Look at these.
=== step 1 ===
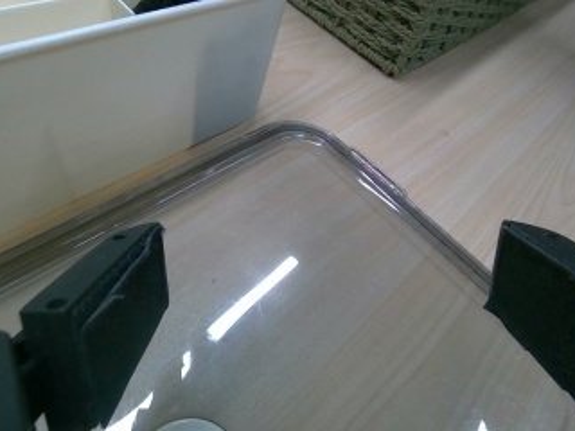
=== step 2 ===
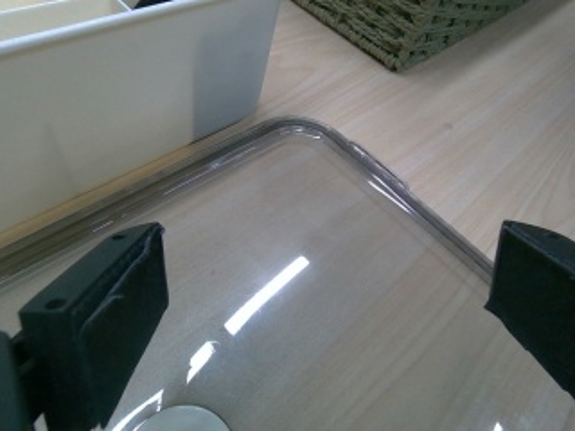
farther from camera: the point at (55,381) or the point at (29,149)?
The point at (29,149).
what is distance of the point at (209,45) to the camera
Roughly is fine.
153 mm.
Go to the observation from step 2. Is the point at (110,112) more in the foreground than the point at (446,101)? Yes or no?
Yes.
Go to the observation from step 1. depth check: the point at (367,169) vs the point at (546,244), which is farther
The point at (367,169).
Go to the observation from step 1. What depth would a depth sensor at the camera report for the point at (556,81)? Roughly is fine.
314 mm.
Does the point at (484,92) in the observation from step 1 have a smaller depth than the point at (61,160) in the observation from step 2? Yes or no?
No.
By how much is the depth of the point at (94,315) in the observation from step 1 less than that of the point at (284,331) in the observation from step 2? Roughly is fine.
87 mm.
